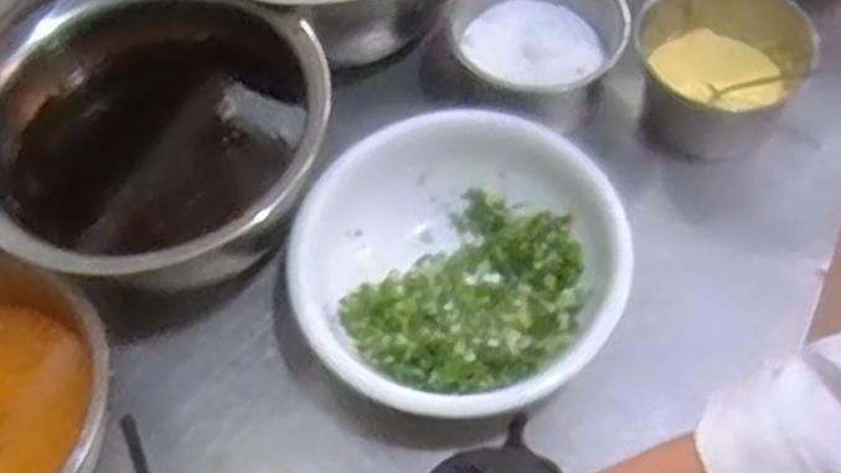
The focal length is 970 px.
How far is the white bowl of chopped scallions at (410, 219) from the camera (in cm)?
73.4
